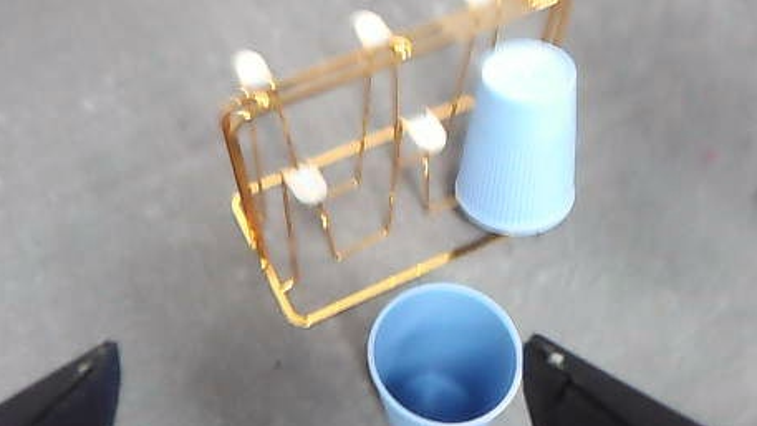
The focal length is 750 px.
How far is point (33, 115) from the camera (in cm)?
67.1
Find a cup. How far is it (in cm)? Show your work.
Location: (517, 159)
Edge pixels: (513, 234), (519, 40)
Size in the image = sqrt((519 - 513)**2 + (234 - 40)**2) = 194 px
True size ~ 13.3 cm
Depth = focal length * true size / size in the image = 750 * 13.3 / 194 = 51.4 cm
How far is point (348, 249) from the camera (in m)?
0.58
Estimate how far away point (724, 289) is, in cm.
54.2
